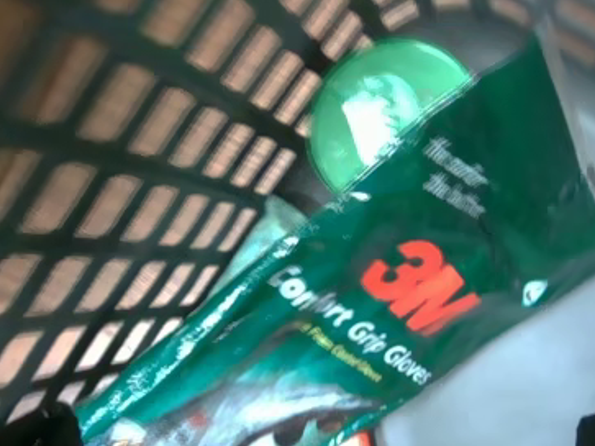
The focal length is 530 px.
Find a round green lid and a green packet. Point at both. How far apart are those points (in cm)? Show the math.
Round green lid: pixel (387, 81), depth ≈ 19.4 cm
Green packet: pixel (463, 236), depth ≈ 19.0 cm
Gap in the image plane ≈ 6.3 cm
Depth gap = 19.4 − 19.0 = 0.4 cm
Distance = √(gap in the image plane² + depth gap²) = √(6.3² + 0.4²) = 6.3 cm
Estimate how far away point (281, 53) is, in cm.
21.0
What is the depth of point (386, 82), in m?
0.194
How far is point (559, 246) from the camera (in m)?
0.214
